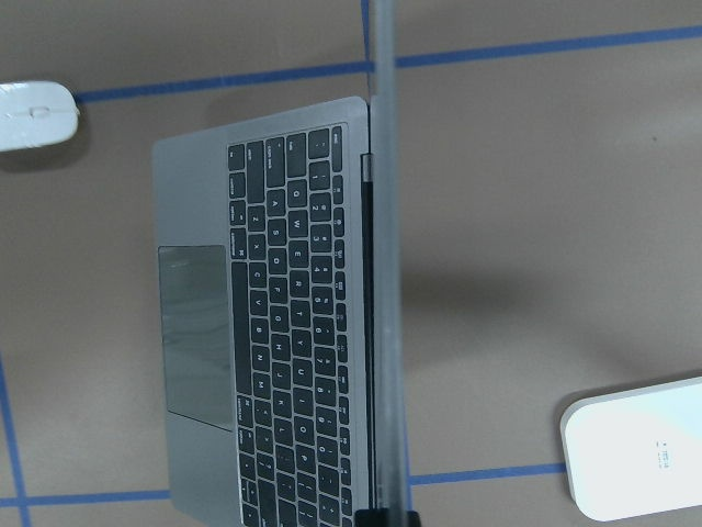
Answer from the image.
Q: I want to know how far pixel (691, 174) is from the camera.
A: 461 mm
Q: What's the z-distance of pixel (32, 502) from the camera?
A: 525 mm
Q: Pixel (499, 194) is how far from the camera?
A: 469 mm
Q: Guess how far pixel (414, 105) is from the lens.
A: 464 mm
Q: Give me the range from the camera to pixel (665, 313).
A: 477 mm
